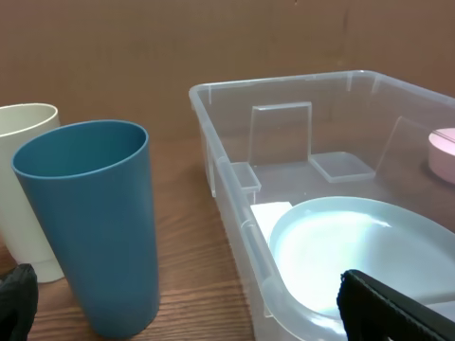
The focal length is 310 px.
The dark cup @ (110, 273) is, relative to the gripper in this image, on the left.
The horizontal direction the dark cup must move in the image to reach the container @ (315, 136) is right.
With the dark cup as reference, camera depth of the container @ (315, 136): farther.
